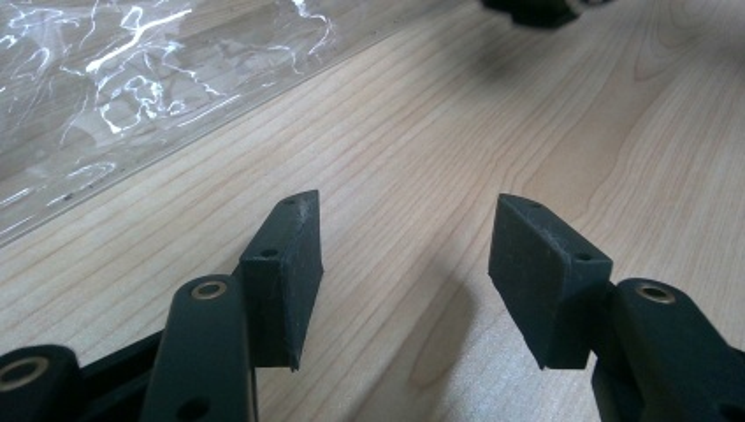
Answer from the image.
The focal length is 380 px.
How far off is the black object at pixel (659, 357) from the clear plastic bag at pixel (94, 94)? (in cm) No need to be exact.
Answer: approximately 16 cm
